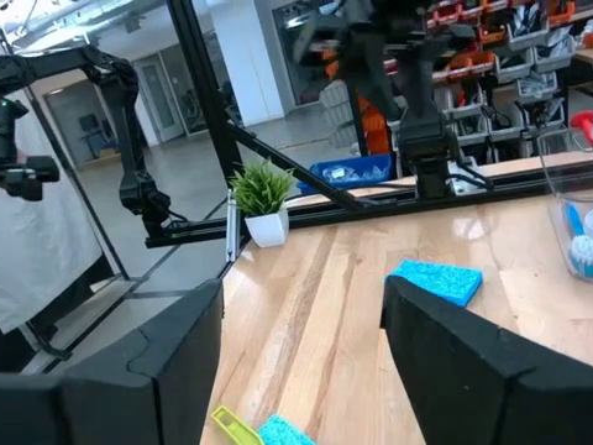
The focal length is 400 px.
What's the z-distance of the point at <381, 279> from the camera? 0.57 m
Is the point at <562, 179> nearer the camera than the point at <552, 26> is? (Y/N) Y
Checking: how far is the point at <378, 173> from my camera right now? 2.46 m
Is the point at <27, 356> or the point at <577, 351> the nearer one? the point at <577, 351>
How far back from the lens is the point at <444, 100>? 2.21 m
